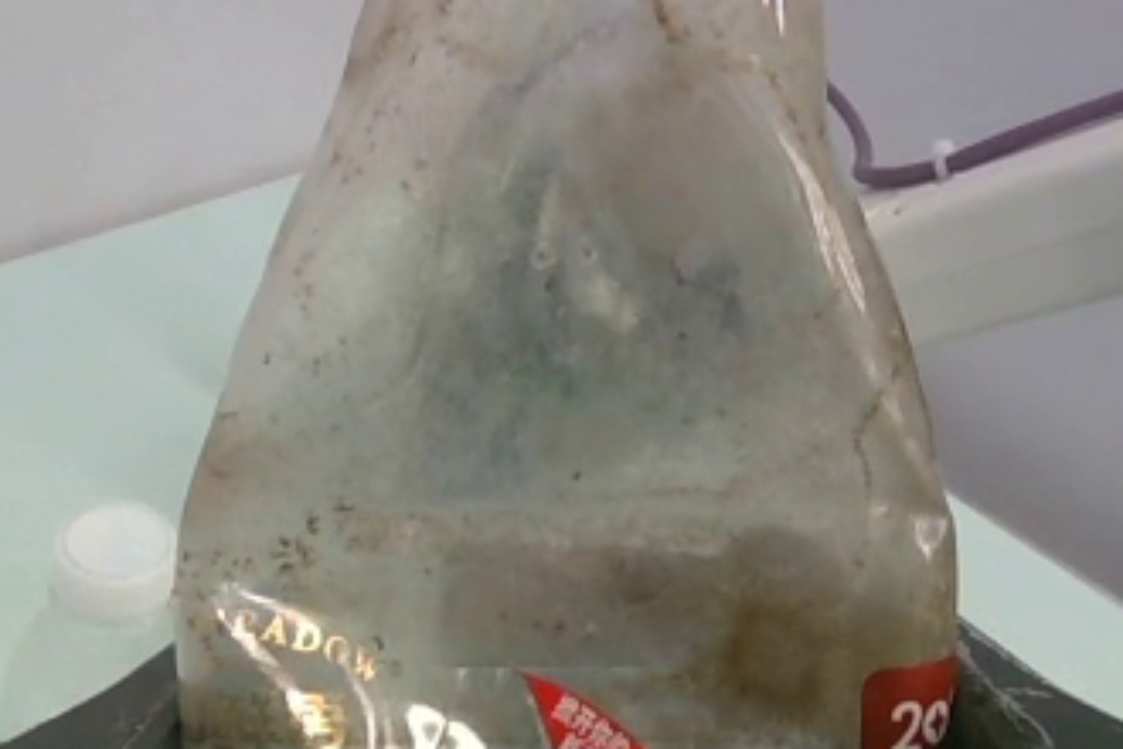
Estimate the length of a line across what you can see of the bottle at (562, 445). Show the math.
Real size ≈ 6.0 cm
Edge pixels: (202, 445), (934, 445)
Size in pixels = 934 − 202 = 732 px
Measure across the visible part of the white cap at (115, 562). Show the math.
Real size ≈ 3.2 cm
Edge pixels: (115, 502), (115, 621)
Size in pixels = 621 − 502 = 119 px
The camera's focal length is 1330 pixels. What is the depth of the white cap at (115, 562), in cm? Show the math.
Distance from the camera = focal length × real size ÷ size in pixels = 1330 × 3.2 ÷ 119 = 35.8 cm
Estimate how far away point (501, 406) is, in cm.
9.9
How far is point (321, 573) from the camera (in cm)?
9.9
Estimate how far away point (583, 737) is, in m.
0.097
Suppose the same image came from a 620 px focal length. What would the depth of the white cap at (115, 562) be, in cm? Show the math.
Distance from the camera = focal length × real size ÷ size in pixels = 620 × 3.2 ÷ 119 = 16.7 cm
